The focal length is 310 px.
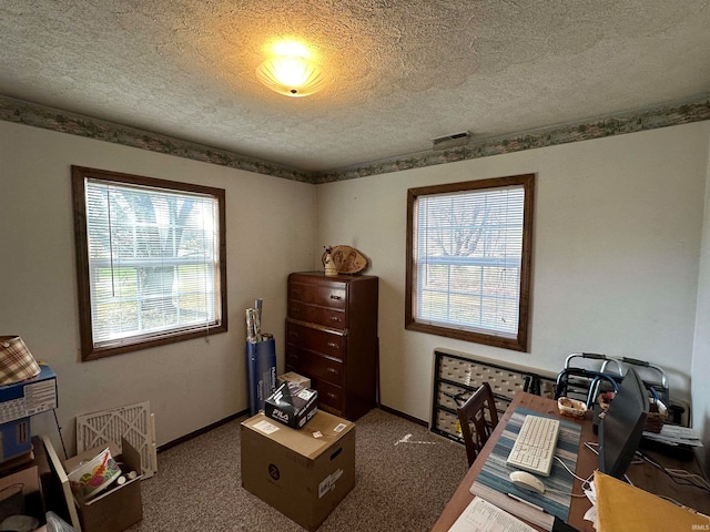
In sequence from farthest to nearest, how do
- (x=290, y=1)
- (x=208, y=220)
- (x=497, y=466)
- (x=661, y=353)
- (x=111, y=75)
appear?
(x=208, y=220), (x=661, y=353), (x=111, y=75), (x=497, y=466), (x=290, y=1)

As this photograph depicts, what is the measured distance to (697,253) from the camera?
181cm

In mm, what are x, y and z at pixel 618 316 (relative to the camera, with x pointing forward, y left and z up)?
(2047, -1714, -328)

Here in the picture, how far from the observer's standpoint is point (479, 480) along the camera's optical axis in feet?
3.90

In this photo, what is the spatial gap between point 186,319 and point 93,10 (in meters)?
2.15

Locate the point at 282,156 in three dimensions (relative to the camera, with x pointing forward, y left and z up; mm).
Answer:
(3016, 696, 1047)

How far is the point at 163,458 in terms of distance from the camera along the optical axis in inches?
96.1

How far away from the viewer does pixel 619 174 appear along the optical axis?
201 cm

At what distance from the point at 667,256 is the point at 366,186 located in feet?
7.67

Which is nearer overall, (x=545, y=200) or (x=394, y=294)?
(x=545, y=200)

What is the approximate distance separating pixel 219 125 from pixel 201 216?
2.79 ft

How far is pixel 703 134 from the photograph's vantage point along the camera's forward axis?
1774 mm

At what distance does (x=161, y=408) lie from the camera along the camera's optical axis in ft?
8.23

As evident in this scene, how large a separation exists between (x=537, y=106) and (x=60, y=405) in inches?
140

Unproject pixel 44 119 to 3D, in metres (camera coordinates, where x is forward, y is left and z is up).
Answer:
(1.94, 1.91, 0.91)

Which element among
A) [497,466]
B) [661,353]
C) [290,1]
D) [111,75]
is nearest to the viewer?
[290,1]

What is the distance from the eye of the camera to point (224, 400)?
2.93 m

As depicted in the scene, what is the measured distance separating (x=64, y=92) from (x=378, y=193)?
2335 millimetres

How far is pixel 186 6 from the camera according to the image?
1.09 m

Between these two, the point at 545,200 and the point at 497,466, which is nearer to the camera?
the point at 497,466

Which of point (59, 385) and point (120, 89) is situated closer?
point (120, 89)

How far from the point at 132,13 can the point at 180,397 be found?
8.45ft

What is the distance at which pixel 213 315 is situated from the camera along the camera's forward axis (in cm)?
286
